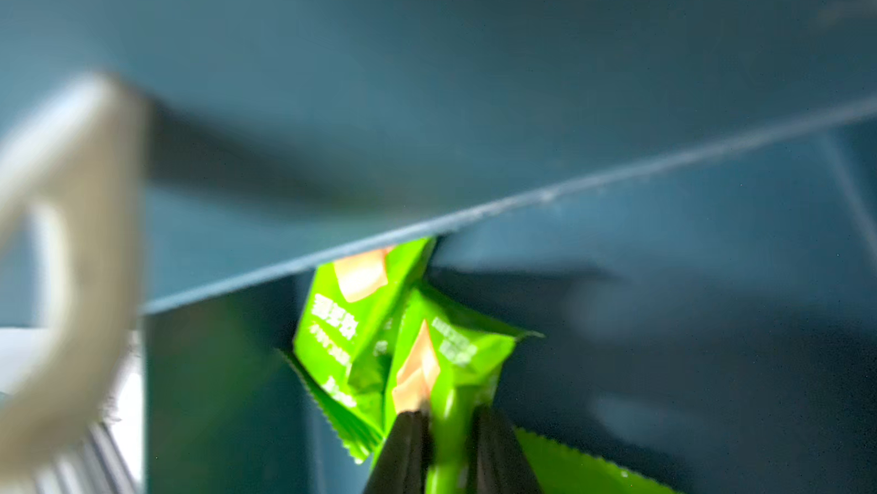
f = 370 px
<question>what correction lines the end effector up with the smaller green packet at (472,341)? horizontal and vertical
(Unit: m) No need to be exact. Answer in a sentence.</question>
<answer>For the TCP to aim directly at the smaller green packet at (472,341), the required in-plane correction is 0.01 metres to the right and 0.03 metres up.</answer>
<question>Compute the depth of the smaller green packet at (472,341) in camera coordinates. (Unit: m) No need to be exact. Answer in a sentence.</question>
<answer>Measured from the camera, the smaller green packet at (472,341) is 0.09 metres away.</answer>
